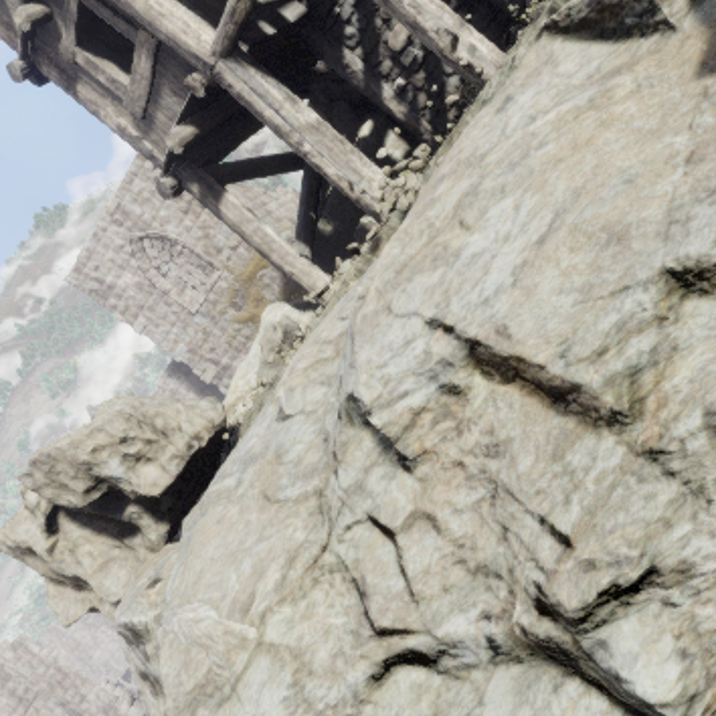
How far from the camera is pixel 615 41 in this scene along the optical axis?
4286 millimetres

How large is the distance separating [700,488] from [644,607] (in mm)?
643

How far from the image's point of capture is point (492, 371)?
4083 millimetres

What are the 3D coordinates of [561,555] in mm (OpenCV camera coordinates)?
(1024, 958, 3371)

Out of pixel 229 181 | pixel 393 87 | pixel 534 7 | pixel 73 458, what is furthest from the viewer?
pixel 229 181

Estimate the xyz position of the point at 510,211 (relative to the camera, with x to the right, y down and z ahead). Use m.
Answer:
(1.01, -0.98, 4.12)

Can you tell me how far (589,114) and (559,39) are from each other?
107cm

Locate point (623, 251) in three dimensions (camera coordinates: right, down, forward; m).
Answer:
(1.41, -0.57, 3.31)

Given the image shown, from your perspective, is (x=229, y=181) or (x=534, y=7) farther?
(x=229, y=181)

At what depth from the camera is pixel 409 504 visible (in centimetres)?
452

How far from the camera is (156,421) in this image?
7.88 meters

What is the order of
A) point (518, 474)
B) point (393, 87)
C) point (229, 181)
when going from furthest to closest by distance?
1. point (229, 181)
2. point (393, 87)
3. point (518, 474)

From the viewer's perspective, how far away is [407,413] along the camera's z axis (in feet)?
14.6

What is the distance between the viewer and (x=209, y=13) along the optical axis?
8.25 metres

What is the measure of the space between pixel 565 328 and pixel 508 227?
951 millimetres

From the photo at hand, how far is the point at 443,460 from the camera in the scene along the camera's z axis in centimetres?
434

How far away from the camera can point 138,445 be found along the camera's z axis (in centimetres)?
750

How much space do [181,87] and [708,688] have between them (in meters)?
8.79

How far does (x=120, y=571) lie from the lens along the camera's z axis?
28.4ft

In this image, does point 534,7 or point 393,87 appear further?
point 393,87

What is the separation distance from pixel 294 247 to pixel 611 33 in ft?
21.5

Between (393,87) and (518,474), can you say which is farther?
(393,87)

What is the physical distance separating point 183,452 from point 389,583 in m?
3.71
